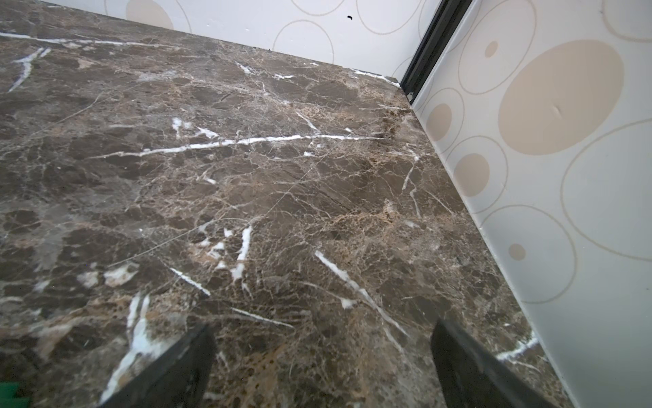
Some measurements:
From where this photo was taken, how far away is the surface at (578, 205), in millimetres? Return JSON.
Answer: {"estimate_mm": 222}
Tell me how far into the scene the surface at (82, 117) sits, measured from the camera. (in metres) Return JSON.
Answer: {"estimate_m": 0.19}
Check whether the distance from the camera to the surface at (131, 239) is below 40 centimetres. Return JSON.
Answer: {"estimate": true}
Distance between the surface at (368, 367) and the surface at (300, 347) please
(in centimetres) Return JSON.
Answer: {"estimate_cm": 5}
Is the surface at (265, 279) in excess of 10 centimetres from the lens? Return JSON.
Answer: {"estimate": true}
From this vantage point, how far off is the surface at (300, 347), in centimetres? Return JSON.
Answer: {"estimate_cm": 14}
